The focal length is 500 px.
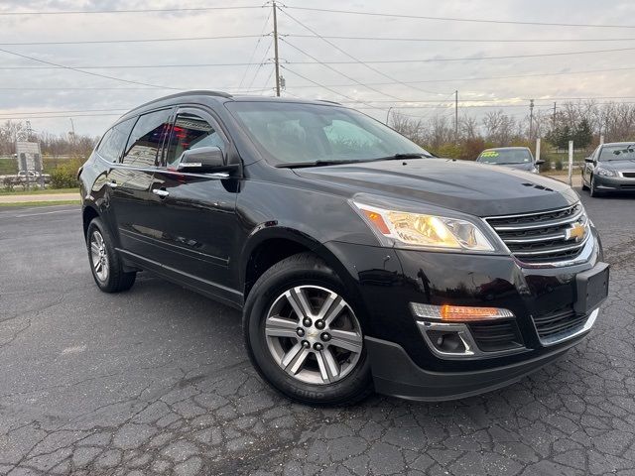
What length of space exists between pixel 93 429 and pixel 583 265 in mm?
2736

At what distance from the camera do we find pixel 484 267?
229cm

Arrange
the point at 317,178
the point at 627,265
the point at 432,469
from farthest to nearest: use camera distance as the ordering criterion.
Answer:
the point at 627,265 → the point at 317,178 → the point at 432,469

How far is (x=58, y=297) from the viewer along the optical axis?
208 inches

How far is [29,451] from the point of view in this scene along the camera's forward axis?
2.51 metres

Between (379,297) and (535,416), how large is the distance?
1125 millimetres

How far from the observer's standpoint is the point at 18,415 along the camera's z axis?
2895mm

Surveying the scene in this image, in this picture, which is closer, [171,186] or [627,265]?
[171,186]

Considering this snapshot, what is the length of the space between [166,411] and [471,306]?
1.80 m

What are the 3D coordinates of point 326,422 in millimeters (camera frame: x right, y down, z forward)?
(51, 992, 2688)

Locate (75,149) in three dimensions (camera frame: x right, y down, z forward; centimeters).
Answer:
(-2252, -828, 4675)

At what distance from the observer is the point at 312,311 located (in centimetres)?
274

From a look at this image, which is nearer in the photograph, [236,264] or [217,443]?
[217,443]

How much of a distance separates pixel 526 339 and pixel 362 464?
96cm

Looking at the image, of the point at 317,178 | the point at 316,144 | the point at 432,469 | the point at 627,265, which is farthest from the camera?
the point at 627,265

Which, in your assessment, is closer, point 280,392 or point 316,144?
point 280,392

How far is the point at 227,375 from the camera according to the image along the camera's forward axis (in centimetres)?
329

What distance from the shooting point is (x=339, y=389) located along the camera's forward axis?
2.70 metres

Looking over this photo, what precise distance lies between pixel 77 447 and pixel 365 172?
84.0 inches

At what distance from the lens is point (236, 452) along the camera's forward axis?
244 cm

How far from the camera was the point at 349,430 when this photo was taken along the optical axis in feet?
8.55

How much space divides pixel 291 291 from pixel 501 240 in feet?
3.70

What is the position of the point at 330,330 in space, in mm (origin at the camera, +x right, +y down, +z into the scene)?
(71, 494, 2672)
